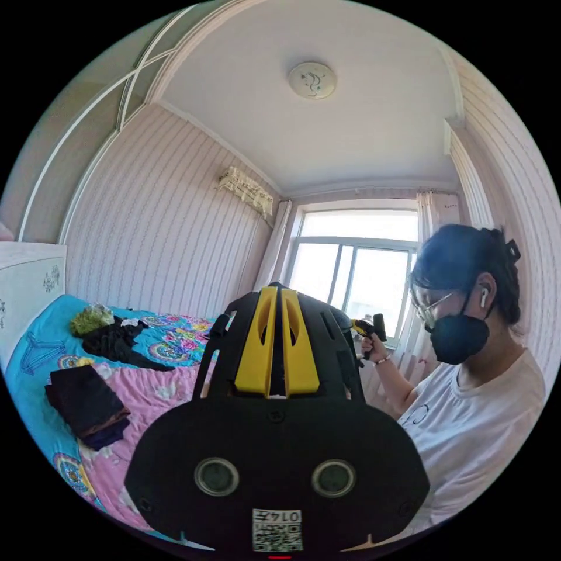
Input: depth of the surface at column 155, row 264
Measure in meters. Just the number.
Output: 1.70
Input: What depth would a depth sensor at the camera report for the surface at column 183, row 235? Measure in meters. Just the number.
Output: 1.93
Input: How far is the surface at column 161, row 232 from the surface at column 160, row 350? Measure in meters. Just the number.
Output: 1.48
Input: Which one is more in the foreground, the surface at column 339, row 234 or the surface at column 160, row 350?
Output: surface at column 160, row 350
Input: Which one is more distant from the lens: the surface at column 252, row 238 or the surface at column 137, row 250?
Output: surface at column 252, row 238
